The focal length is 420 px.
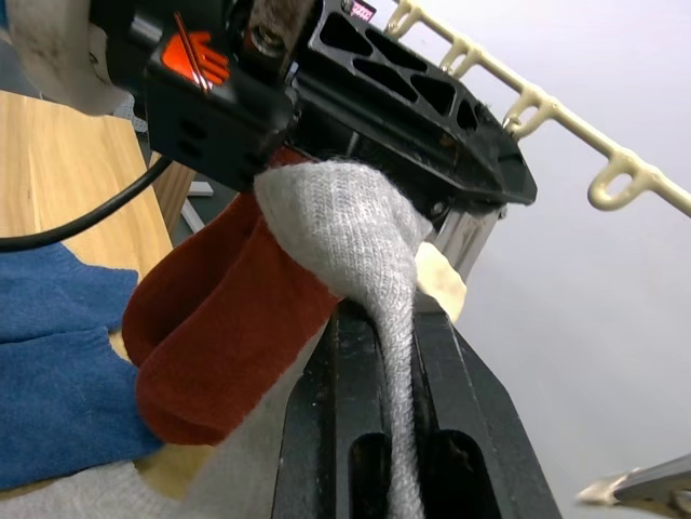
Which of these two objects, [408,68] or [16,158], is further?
[16,158]

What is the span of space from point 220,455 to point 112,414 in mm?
189

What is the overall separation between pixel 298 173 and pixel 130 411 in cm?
23.1

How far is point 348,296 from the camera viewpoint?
0.266 ft

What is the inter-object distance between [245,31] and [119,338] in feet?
0.88

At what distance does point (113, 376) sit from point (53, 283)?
0.08 m

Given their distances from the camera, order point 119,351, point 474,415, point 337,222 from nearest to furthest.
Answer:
1. point 474,415
2. point 337,222
3. point 119,351

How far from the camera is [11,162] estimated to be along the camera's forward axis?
1.168 ft

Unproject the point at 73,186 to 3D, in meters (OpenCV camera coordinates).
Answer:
(-0.244, -0.062, 0.374)

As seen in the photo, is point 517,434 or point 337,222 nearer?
point 517,434

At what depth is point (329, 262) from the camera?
0.260 feet

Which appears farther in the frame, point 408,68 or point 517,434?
point 408,68

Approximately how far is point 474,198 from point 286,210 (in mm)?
50

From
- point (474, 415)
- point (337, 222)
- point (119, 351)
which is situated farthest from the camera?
point (119, 351)

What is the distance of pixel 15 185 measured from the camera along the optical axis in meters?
0.34

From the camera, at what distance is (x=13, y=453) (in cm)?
20.8

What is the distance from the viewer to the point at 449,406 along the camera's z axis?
0.06 meters

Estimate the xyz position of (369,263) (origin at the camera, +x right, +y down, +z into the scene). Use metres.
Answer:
(0.004, 0.001, 0.077)

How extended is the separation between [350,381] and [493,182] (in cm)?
6.6

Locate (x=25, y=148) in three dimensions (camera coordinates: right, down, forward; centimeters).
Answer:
(-29.1, -9.8, 37.8)

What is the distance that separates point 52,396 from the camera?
23.5cm

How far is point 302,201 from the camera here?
0.08 meters

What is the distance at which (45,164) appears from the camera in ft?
1.23
